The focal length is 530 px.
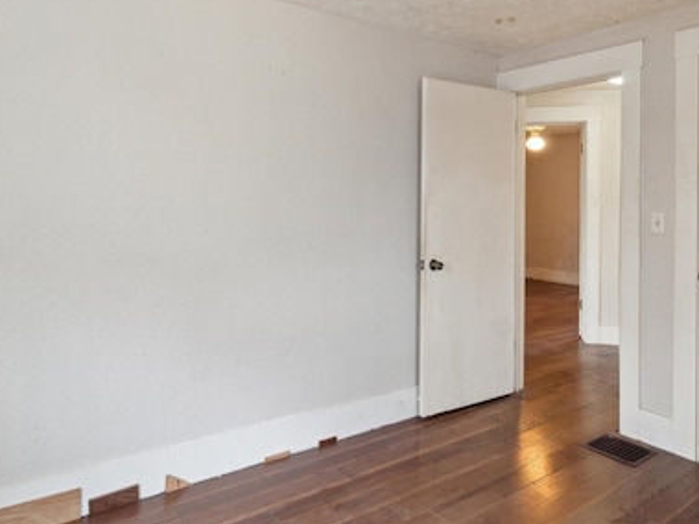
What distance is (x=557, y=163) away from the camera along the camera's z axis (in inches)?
337

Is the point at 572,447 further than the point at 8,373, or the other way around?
the point at 572,447

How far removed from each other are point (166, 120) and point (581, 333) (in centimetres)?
436

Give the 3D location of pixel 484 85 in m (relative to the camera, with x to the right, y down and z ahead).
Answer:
(0.91, -1.19, 3.41)

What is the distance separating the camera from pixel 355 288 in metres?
2.98

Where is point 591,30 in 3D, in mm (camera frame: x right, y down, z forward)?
(1407, -1347, 2894)

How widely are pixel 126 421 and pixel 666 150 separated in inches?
115

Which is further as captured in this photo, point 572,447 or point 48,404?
point 572,447

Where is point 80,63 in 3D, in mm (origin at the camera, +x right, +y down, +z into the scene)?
(-1098, -817, 2137)

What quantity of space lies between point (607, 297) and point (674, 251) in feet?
8.23

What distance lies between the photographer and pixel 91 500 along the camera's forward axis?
2318 mm

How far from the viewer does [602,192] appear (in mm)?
5084

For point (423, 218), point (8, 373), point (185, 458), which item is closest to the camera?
point (8, 373)

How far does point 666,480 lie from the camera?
2490 mm

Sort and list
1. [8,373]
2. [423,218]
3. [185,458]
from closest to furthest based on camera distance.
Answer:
[8,373], [185,458], [423,218]

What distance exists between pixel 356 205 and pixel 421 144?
0.55 metres

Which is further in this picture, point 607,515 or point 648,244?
point 648,244

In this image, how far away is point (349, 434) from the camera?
3.01m

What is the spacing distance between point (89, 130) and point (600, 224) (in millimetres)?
4572

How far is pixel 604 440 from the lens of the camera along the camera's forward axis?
9.56 ft

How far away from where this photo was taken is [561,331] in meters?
5.44

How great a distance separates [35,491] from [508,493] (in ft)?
6.40

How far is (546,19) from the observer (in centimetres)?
272
